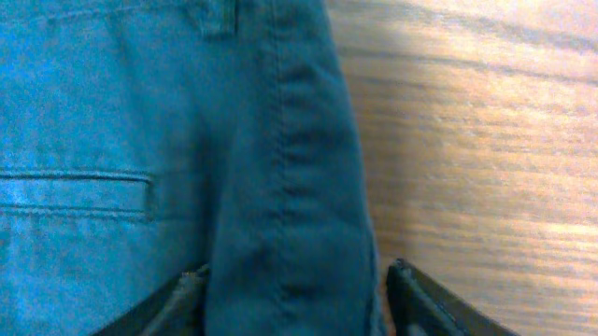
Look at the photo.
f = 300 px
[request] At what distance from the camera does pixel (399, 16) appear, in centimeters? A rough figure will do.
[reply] Its depth is about 13 cm.
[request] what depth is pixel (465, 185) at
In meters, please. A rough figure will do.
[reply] Depth: 0.12 m.
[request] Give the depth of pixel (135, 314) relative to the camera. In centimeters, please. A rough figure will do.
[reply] Roughly 6 cm.
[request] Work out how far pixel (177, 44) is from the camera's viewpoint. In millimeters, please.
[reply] Maybe 127 mm.
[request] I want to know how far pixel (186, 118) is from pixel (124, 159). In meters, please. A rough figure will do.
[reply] Roughly 0.03 m in a straight line.
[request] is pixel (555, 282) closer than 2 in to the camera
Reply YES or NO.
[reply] NO.
